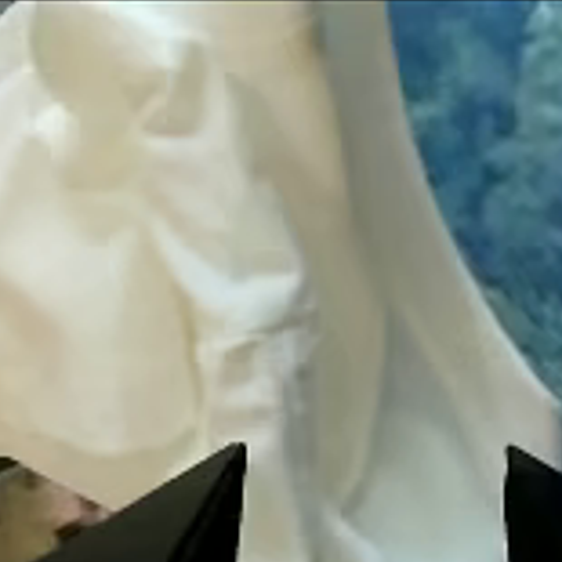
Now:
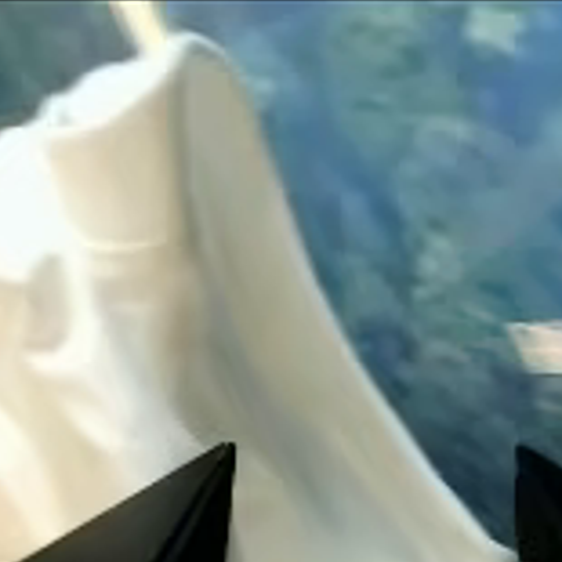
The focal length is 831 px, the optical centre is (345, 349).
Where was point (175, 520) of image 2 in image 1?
on the gripper
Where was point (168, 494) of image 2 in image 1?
on the gripper
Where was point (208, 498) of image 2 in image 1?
on the gripper
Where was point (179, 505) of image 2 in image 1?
on the gripper
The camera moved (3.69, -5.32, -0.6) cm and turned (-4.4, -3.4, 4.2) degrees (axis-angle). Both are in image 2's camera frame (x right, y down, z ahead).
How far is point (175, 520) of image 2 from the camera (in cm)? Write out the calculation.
Same point in image 1: it moves with the camera, so can't triangulate
Estimated depth ≈ 12.0 cm
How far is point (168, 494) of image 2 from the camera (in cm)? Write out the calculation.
Same point in image 1: it moves with the camera, so can't triangulate
Estimated depth ≈ 13.0 cm
